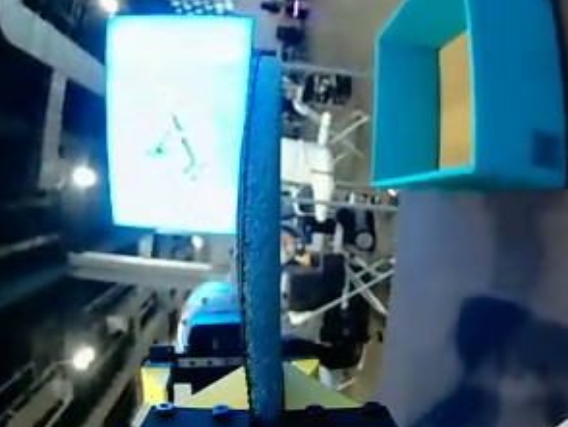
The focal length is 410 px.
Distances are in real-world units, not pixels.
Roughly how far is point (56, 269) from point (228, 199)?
5.517 meters

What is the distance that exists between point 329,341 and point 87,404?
215.67 inches

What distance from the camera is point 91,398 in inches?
249.73

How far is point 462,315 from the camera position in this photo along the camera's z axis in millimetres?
624

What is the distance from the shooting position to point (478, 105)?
0.376m

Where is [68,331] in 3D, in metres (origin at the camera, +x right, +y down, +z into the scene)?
(-3.784, 2.082, 6.258)

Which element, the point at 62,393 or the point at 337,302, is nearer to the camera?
the point at 337,302

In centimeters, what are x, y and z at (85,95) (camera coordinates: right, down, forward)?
(-348.3, -209.6, 638.9)

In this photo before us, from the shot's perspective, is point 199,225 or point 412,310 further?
point 199,225

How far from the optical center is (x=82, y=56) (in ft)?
19.616

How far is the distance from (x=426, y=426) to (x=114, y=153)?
1.662 metres

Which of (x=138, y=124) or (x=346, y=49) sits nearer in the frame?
(x=138, y=124)

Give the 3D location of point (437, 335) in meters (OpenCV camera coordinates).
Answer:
(0.291, 0.228, 0.707)

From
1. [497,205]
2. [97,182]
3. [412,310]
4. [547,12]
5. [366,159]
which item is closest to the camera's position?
[547,12]

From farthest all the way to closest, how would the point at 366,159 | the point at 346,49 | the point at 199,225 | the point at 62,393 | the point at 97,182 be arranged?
the point at 97,182
the point at 62,393
the point at 346,49
the point at 366,159
the point at 199,225

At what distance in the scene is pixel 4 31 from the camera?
4041mm

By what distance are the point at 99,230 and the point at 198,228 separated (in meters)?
5.914

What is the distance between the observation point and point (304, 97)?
194.51 inches

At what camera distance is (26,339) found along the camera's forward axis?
17.141 ft

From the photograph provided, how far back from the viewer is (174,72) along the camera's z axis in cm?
160.7

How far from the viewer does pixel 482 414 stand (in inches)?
19.92

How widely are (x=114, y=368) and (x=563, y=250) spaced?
25.414 ft

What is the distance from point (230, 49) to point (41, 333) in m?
6.091
